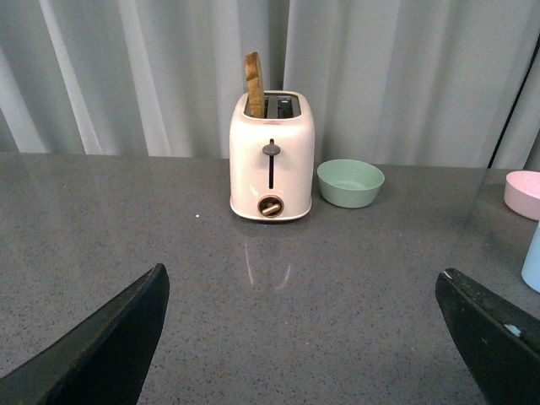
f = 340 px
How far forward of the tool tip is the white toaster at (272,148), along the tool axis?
34.9 cm
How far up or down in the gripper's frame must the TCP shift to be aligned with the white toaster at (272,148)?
down 8.6 cm
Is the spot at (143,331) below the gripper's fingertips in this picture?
yes
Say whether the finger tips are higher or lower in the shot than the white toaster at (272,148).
lower
